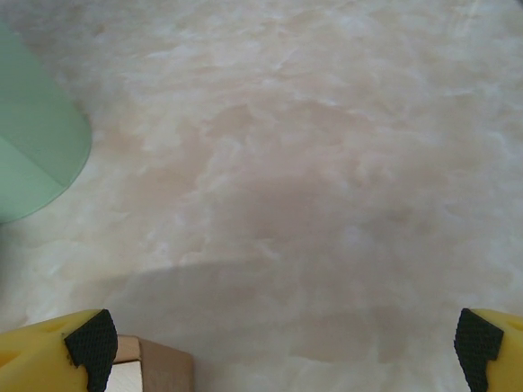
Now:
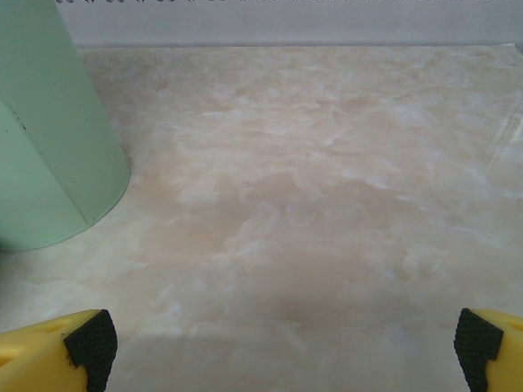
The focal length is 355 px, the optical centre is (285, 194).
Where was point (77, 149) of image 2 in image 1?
[32, 118]
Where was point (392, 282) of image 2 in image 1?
[347, 191]
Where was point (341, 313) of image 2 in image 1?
[305, 224]
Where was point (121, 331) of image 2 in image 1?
[121, 272]
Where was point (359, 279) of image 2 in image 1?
[319, 192]
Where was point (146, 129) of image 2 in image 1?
[94, 82]
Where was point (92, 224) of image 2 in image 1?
[67, 185]
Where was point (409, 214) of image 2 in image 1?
[358, 126]
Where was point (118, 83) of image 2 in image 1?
[50, 34]
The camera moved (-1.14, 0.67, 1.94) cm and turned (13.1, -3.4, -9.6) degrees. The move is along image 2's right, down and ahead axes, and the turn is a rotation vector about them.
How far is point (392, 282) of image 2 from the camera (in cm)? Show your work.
Same point in image 1: (347, 191)
Lens distortion: small
Corrected for the turn = (347, 191) rotated by (-13.1, 3.4, 9.6) degrees = (364, 286)
Shift in x = 364 − 392 = -28 px
Pixels from centre = 364 − 285 = 79 px
Depth = (focal length × move right − pixels from centre × move ahead) ÷ shift = (355 × (-1.14) − 79 × 1.94) ÷ (-28) = (-404.7 − 153.26) ÷ (-28) = -557.96 ÷ (-28) = 19.9 cm
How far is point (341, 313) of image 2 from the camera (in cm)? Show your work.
Same point in image 1: (305, 224)
Lens distortion: small
Corrected for the turn = (305, 224) rotated by (-13.1, 3.4, 9.6) degrees = (315, 314)
Shift in x = 315 − 341 = -26 px
Pixels from centre = 315 − 285 = 30 px
Depth = (focal length × move right − pixels from centre × move ahead) ÷ shift = (355 × (-1.14) − 30 × 1.94) ÷ (-26) = (-404.7 − 58.2) ÷ (-26) = -462.9 ÷ (-26) = 17.8 cm
